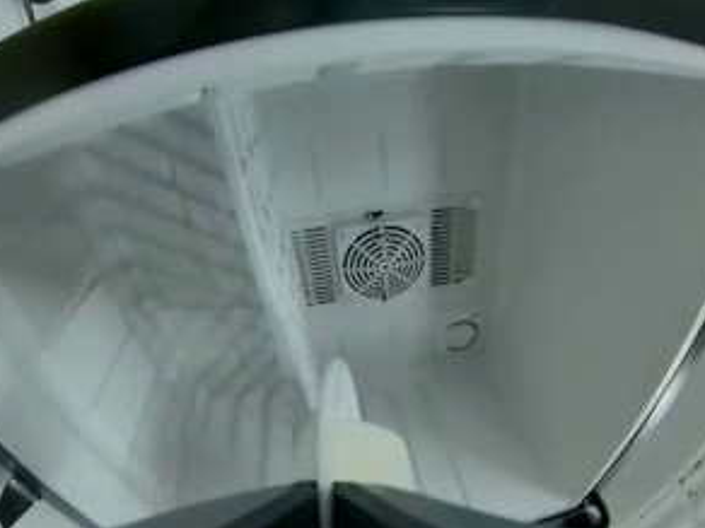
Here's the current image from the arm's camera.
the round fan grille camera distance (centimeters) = 34.6
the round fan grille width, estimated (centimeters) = 7.9
